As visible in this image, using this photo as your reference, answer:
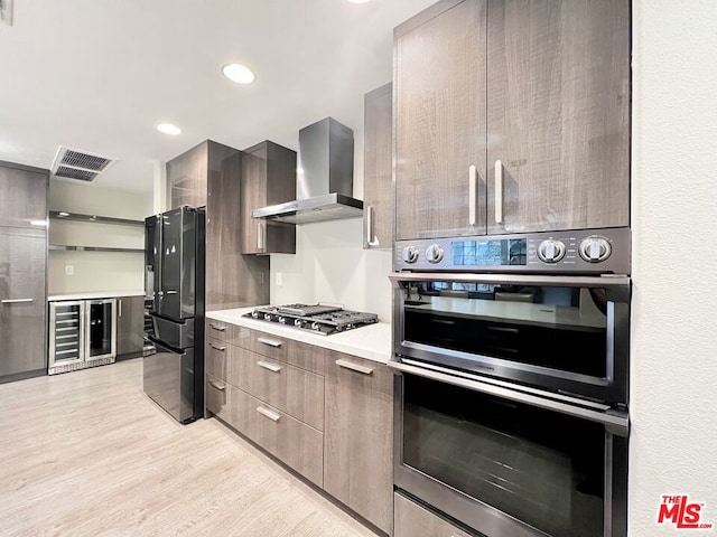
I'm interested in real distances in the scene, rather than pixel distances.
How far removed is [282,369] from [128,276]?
421 centimetres

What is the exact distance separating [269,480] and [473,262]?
1.79 meters

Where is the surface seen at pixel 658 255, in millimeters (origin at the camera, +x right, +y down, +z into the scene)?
(764, -33, 770)

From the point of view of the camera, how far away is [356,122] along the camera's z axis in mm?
2279

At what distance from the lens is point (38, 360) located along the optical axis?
338 cm

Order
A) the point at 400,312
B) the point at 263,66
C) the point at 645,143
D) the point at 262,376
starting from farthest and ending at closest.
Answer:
the point at 262,376
the point at 263,66
the point at 400,312
the point at 645,143

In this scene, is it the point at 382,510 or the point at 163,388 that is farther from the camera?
the point at 163,388

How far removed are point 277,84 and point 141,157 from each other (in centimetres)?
211

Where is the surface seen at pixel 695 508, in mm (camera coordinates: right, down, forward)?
(796, 568, 714)

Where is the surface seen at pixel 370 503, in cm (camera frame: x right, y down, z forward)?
(5, 110, 141)

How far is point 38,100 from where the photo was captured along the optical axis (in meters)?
1.99

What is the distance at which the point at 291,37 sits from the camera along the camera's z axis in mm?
1448

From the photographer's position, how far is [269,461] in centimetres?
202

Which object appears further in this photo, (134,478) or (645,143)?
(134,478)

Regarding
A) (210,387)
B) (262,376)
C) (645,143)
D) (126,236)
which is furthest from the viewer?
(126,236)

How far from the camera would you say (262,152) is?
266cm

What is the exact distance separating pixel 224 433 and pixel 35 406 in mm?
1903

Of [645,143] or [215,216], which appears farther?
[215,216]

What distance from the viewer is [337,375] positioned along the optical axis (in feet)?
5.08

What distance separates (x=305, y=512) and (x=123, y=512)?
951 mm

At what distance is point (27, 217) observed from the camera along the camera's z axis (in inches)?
130

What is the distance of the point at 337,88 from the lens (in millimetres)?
1857

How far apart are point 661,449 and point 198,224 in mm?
2868
